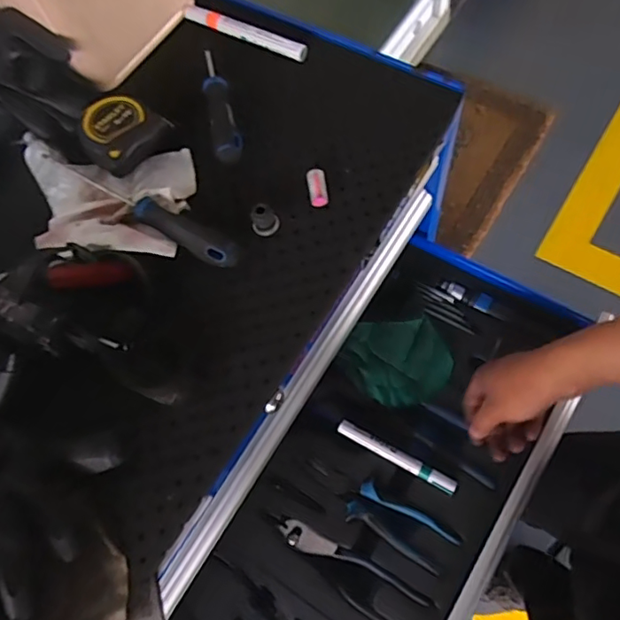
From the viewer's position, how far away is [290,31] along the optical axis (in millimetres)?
558

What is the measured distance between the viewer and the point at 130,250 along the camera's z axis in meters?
0.454

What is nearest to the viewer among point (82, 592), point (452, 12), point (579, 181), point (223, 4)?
point (82, 592)

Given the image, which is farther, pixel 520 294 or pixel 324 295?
pixel 520 294

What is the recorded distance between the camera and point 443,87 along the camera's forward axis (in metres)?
0.520

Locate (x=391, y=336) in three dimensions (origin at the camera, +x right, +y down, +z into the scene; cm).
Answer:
(9.6, 3.1, 65.5)

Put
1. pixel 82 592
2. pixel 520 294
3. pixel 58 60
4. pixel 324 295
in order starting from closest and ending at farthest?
pixel 82 592, pixel 324 295, pixel 58 60, pixel 520 294

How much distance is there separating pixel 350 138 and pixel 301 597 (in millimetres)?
476

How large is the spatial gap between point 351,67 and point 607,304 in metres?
1.109

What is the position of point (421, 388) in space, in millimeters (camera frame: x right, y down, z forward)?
(130, 92, 649)

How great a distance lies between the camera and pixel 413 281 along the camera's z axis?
0.716 metres

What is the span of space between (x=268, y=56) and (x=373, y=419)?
1.344 ft

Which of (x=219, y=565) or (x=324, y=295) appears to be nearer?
(x=324, y=295)

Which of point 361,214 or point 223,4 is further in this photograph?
point 223,4

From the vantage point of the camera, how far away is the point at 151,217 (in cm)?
47.1

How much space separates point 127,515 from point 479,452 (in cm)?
38.8

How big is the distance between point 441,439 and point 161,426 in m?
0.341

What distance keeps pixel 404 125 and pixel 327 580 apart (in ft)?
1.558

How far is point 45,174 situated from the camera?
0.516 metres

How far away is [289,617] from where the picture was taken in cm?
59.1

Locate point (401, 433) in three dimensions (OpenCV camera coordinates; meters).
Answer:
(0.106, 0.142, 0.639)

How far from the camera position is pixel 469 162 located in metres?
1.507

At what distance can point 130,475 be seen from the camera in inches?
16.24
